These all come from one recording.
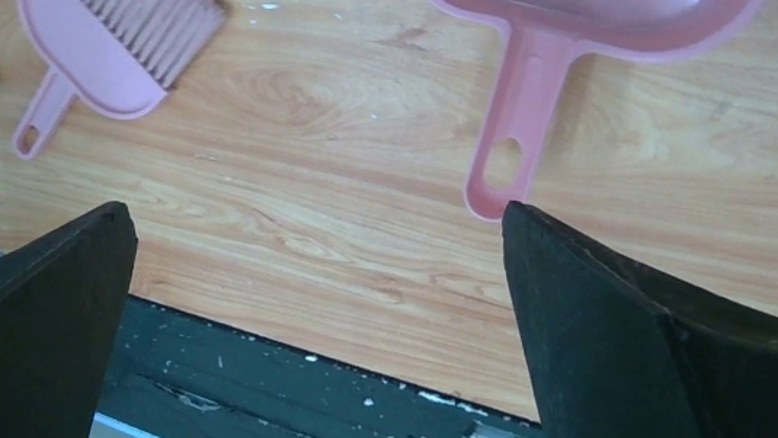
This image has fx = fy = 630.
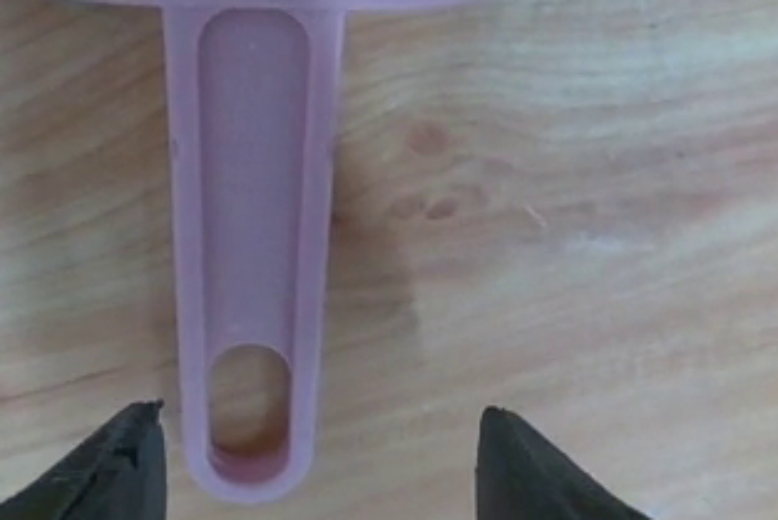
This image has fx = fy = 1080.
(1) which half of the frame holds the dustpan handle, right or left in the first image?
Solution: right
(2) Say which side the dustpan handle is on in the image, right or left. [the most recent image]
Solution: left
